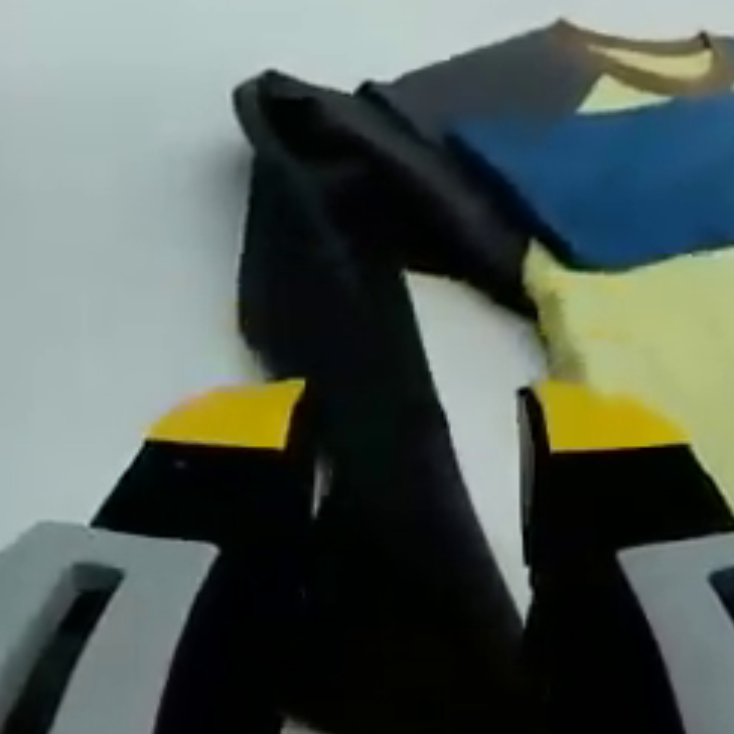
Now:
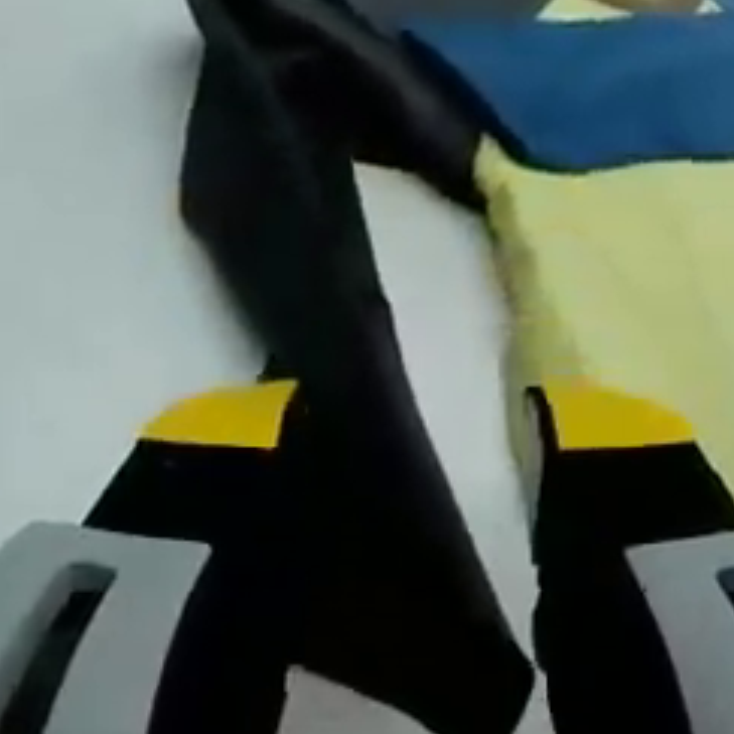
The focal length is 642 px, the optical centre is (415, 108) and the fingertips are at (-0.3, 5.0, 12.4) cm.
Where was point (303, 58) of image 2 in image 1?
[351, 174]
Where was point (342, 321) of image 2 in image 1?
[397, 429]
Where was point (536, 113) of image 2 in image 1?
[580, 211]
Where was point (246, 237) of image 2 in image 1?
[297, 349]
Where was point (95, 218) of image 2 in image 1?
[150, 331]
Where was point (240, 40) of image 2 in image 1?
[288, 156]
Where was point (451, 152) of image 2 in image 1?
[500, 259]
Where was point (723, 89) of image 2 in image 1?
out of view
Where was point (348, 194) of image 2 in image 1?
[401, 306]
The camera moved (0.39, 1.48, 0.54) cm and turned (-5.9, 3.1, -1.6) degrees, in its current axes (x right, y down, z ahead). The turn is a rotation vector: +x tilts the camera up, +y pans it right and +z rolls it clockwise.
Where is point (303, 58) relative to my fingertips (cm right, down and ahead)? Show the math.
In image 1: (351, 174)
Lens distortion: small
With the camera's turn undone = (351, 174) rotated by (5.9, -3.1, 1.6) degrees = (315, 106)
Disparity in y = 106 − 58 = 48 px
Pixels from centre = 106 − 108 = -2 px
Depth = (focal length × move down − pixels from centre × move ahead) / disparity = (642 × 1.48 − (-2) × 0.54) / 48 = (950.16 − (-1.08)) / 48 = 951.24 / 48 = 19.8 cm
Right of the camera = (x − centre x) × depth / focal length = (303 − 415) × 19.8 / 642 = -3.5 cm
Down from the camera = (y − centre y) × depth / focal length = (58 − 108) × 19.8 / 642 = -1.5 cm
Offset = (right, down, depth) − fingertips = (-3.5, -1.5, 19.8) − (-0.3, 5.0, 12.4) = (-3.2, -6.5, 7.4) cm
If I closed now, would that point be between the fingertips? no
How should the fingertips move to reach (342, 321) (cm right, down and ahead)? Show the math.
In image 1: (397, 429)
Lens distortion: too large to triangulate
Depth ≈ 13.7 cm
Right of the camera ≈ -1.6 cm
Down from the camera ≈ 4.8 cm
Offset = (right, down, depth) − fingertips = (-1.6, 4.8, 13.7) − (-0.3, 5.0, 12.4) = (-1.3, -0.2, 1.3) cm
If I closed now, would that point be between the fingertips? maybe
